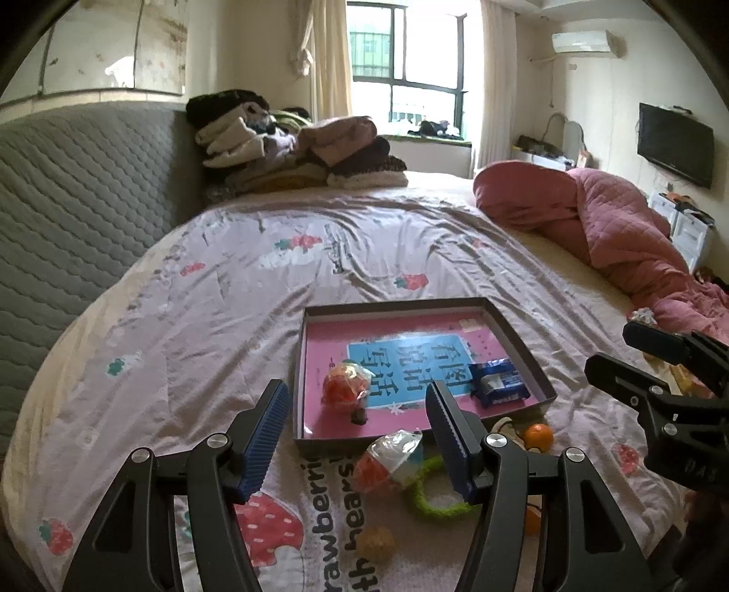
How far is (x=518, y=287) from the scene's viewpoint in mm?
520

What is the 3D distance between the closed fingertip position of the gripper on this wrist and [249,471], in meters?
0.07

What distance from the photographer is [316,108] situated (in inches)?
81.52

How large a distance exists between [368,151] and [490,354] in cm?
109.9

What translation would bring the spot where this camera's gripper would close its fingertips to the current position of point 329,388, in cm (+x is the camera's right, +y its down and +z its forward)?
(-3.1, 4.2, 14.5)

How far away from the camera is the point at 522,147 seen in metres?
2.39

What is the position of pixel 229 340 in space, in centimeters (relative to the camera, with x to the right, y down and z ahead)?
(-19.5, 4.2, 38.8)

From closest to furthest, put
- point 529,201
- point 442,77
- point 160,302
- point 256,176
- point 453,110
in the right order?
point 160,302, point 529,201, point 256,176, point 442,77, point 453,110

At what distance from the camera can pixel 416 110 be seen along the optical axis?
2.80 m

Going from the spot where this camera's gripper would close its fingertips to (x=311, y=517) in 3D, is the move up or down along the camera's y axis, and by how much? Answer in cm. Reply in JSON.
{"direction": "down", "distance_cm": 14.9}

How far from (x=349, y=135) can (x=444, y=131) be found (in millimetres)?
2222

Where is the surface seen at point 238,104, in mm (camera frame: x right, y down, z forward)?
(-591, -1008, 997)

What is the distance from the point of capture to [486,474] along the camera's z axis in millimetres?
65

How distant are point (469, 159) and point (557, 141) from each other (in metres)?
1.23

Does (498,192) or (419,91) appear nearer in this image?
(498,192)

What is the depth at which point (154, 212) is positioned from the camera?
755mm

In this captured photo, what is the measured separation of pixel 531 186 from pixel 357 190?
0.70 meters

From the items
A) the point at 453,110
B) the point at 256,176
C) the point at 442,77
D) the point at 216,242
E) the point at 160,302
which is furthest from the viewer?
the point at 453,110

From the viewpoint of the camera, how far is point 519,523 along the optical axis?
4.3 centimetres

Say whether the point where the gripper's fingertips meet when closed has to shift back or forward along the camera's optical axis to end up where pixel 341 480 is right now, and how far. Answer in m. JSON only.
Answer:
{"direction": "forward", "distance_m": 0.106}

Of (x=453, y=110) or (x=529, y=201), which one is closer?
(x=529, y=201)

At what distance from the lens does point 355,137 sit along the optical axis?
3.533 ft

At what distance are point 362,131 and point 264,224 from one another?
0.70 meters

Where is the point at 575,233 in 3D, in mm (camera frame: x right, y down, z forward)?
(671, -244, 661)

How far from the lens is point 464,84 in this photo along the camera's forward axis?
2.48 m

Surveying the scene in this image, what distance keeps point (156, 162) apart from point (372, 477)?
1179mm
